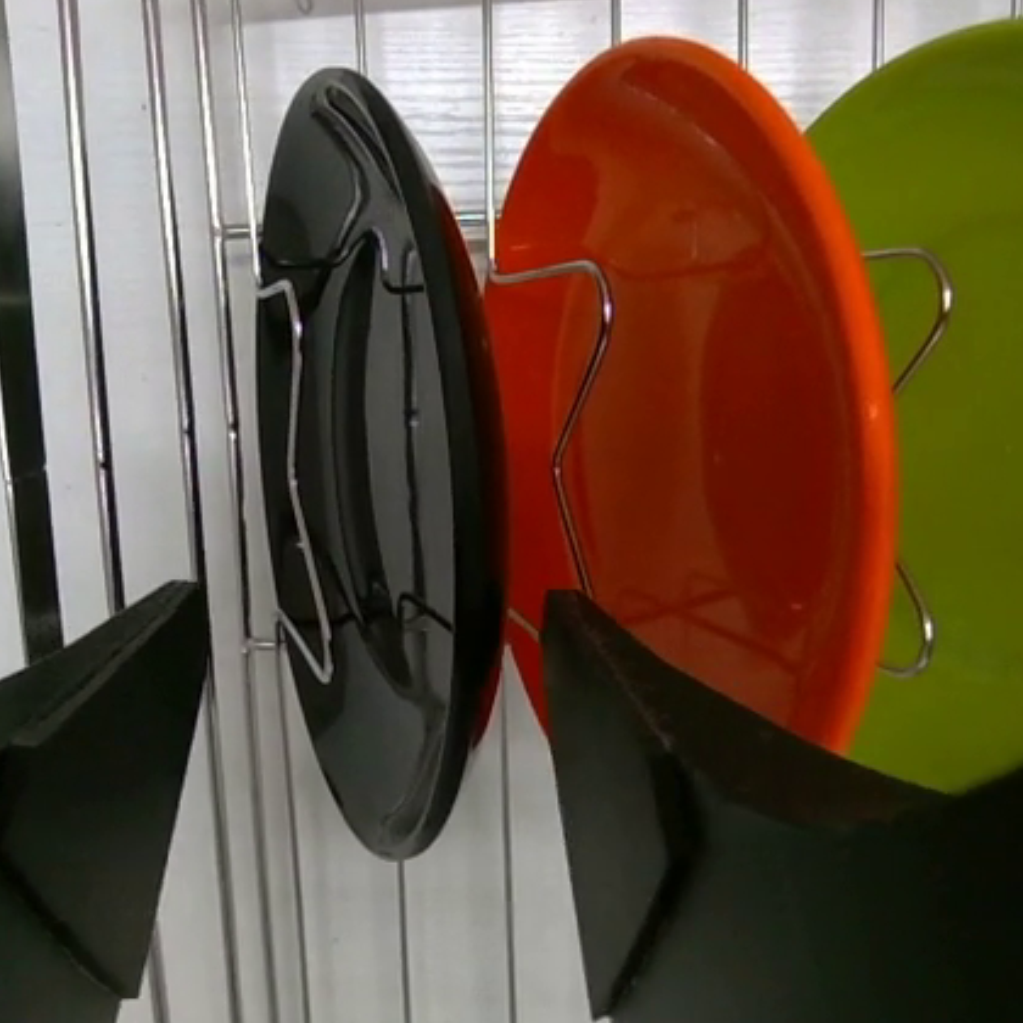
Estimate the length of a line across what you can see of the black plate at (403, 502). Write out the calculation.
True span ≈ 13.3 cm
Opposite edges: (362, 77), (401, 858)
Span in the image = √((401 − 362)² + (858 − 77)²) = 782 px
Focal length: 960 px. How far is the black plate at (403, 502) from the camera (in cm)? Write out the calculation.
Depth = focal length × true span ÷ span in the image = 960 × 13.3 ÷ 782 = 16.3 cm
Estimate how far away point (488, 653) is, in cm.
14.4
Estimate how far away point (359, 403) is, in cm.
16.8
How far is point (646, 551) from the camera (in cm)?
18.3
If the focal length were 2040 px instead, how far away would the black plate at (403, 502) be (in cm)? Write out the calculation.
Depth = focal length × true span ÷ span in the image = 2040 × 13.3 ÷ 782 = 34.7 cm
